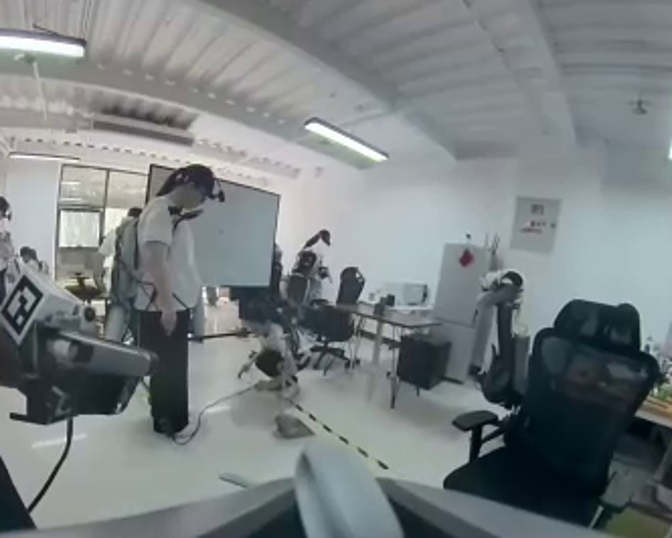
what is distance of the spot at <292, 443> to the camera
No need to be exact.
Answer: Around 171 centimetres.
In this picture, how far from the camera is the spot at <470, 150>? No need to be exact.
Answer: Somewhere near 375 centimetres.
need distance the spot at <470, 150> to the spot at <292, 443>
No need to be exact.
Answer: Roughly 391 centimetres.
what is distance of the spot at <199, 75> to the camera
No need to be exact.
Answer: It's roughly 300 centimetres from the lens.
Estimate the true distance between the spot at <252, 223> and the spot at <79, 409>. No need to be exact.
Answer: It's about 263 centimetres.
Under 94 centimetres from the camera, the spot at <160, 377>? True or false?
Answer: False
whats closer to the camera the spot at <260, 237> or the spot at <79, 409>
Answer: Pretty sure it's the spot at <79, 409>.
